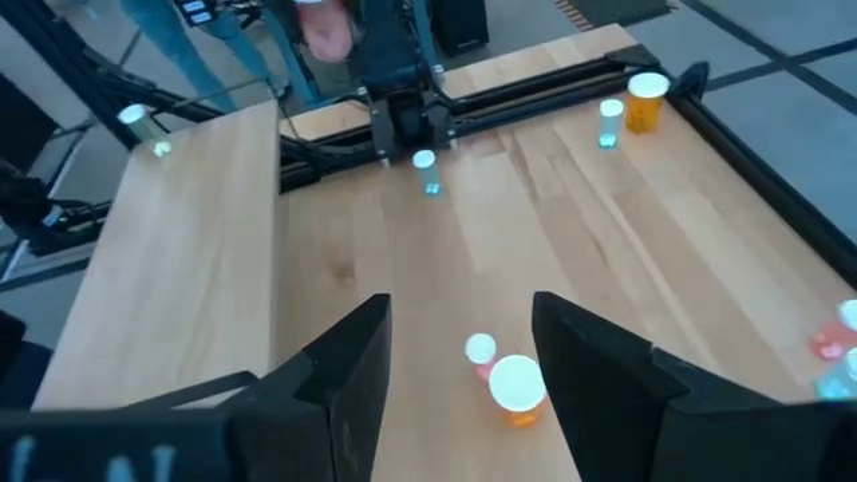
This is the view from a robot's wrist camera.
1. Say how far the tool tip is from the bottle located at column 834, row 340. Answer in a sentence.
The bottle located at column 834, row 340 sits 0.449 m from the gripper's fingertips.
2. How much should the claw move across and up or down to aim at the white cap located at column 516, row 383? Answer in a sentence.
To face the white cap located at column 516, row 383 head-on, the hand should translate 0.063 m right and 0.183 m down.
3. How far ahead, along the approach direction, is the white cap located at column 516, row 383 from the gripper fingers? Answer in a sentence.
Along the gripper's pointing direction, the white cap located at column 516, row 383 lies ahead of the fingertips by 0.197 m.
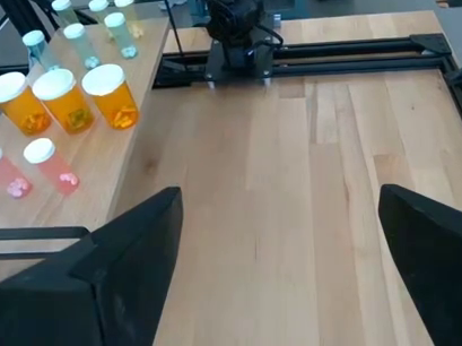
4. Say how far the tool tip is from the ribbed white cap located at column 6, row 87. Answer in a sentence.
The ribbed white cap located at column 6, row 87 sits 0.423 m from the gripper's fingertips.
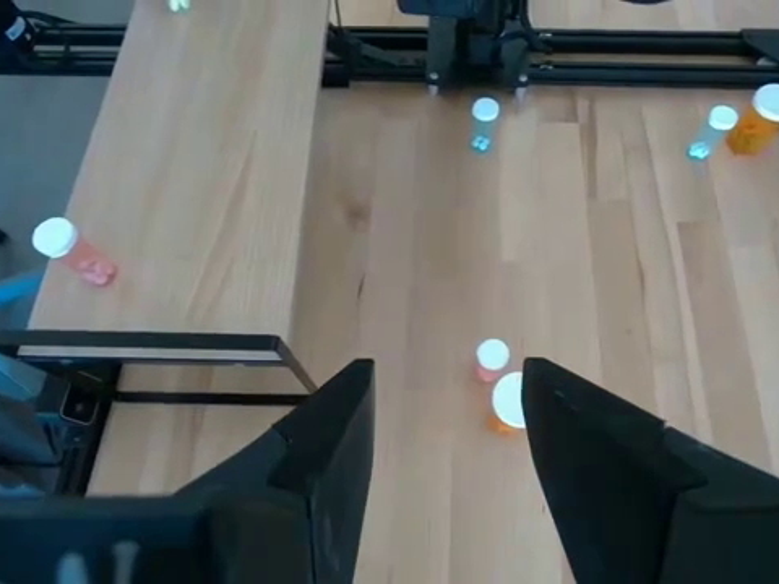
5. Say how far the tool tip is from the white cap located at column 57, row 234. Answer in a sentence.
The white cap located at column 57, row 234 sits 0.341 m from the gripper's fingertips.
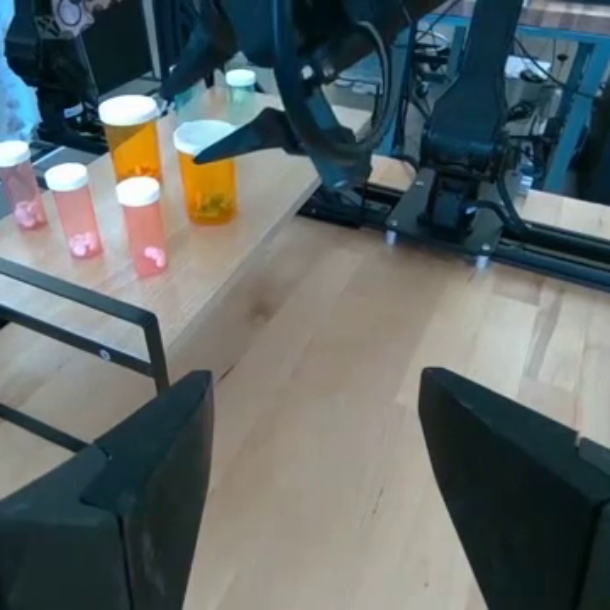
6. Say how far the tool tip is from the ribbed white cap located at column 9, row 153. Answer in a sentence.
The ribbed white cap located at column 9, row 153 sits 0.352 m from the gripper's fingertips.
